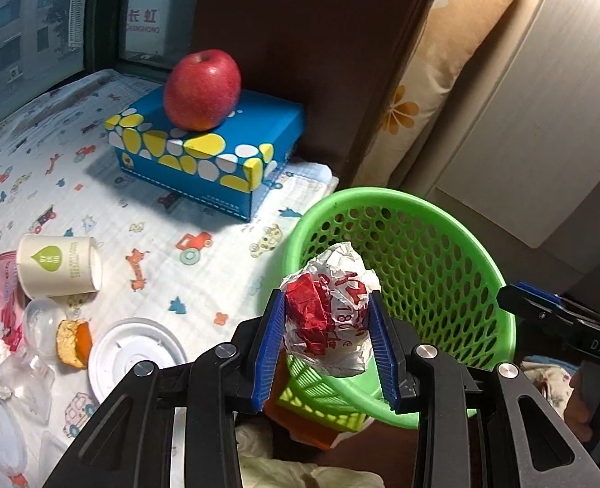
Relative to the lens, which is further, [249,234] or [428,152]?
[428,152]

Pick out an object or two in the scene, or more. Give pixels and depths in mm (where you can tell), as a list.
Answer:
- round white plastic lid (136,358)
- perforated lattice wall (437,260): 353 mm
- smooth red apple (202,88): 225 mm

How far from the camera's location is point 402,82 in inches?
20.75

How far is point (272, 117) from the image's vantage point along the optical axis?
304 millimetres

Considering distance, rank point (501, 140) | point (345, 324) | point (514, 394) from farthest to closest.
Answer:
point (501, 140), point (345, 324), point (514, 394)

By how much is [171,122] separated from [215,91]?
6.1 centimetres

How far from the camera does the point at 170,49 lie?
709 mm

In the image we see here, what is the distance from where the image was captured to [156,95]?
311 mm

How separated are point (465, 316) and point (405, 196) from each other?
0.181m

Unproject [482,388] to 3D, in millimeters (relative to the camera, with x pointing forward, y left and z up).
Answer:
(60, -51, -43)

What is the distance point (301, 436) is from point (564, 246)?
819 mm

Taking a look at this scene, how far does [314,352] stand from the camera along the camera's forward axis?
11.8 centimetres

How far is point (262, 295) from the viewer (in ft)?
0.848

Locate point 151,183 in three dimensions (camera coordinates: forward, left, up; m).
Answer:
(0.328, 0.200, 0.076)

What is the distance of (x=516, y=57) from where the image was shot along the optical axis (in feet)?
1.028

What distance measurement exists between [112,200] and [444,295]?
0.466 meters

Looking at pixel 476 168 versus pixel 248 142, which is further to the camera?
pixel 476 168

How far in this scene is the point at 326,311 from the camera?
0.382 feet
